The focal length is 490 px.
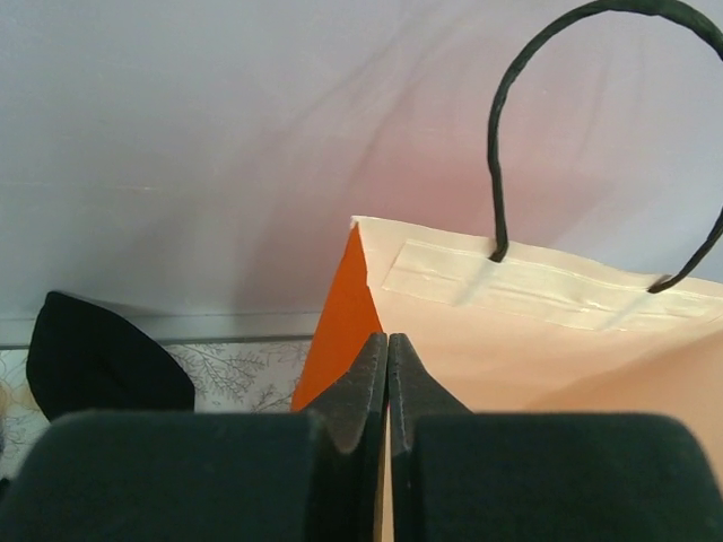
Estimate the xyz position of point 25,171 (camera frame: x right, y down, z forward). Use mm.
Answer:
(-160, -48, 243)

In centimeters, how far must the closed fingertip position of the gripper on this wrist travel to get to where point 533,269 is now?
7.4

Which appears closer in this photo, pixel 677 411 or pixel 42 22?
pixel 42 22

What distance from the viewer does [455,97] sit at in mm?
227

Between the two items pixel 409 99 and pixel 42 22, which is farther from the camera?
pixel 409 99

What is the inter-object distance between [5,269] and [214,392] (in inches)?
6.28

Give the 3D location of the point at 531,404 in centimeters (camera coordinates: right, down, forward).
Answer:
(10.7, 8.4, 29.7)

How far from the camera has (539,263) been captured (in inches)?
7.31

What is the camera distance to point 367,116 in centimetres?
23.4

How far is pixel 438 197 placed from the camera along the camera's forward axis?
299 mm

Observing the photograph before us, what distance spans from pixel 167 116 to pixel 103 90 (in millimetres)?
26

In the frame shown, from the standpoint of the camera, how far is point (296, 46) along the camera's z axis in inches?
7.73

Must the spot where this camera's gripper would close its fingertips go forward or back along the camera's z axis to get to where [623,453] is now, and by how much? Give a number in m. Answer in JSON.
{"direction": "back", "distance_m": 0.118}

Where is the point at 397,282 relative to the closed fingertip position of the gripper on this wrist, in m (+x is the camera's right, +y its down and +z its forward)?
(0.006, -0.015, 0.049)

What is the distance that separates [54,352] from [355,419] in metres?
0.334

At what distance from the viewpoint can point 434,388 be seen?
96 millimetres

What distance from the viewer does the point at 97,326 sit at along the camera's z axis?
36.2 cm

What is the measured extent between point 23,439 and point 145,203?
20.3 cm

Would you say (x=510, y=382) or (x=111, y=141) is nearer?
(x=111, y=141)

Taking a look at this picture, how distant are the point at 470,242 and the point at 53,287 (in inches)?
11.95

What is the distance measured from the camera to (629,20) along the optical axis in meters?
0.197

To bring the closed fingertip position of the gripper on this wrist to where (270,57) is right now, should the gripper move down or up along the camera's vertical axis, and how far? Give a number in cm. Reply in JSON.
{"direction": "up", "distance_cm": 10.6}

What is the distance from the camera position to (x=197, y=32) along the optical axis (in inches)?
7.36

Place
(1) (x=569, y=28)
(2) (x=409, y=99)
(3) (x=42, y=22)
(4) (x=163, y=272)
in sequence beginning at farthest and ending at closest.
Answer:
(4) (x=163, y=272), (2) (x=409, y=99), (1) (x=569, y=28), (3) (x=42, y=22)

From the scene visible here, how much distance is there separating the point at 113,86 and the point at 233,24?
59mm

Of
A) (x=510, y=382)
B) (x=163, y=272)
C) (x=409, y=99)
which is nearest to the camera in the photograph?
(x=409, y=99)

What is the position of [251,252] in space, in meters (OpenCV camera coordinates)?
(-0.073, -0.012, 0.334)
